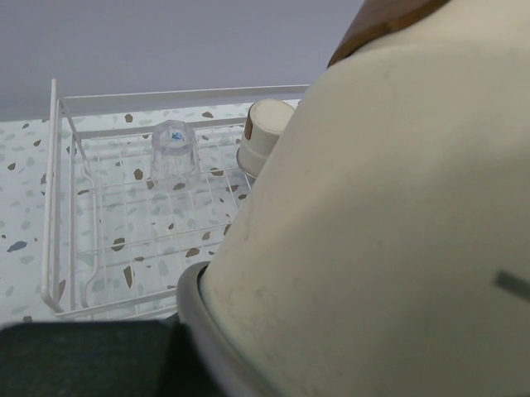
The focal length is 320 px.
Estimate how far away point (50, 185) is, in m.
0.270
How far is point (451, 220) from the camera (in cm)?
6.8
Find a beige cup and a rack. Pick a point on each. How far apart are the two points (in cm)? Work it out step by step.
Beige cup: at (269, 115), depth ≈ 39.5 cm
Rack: at (122, 239), depth ≈ 40.5 cm
Difference across the image ≈ 24.1 cm
Depth difference = 40.5 - 39.5 = 1.0 cm
Total distance = sqrt(difference across the image^2 + depth difference^2) = sqrt(24.1^2 + 1.0^2) = 24.1 cm
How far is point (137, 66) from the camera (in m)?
0.506
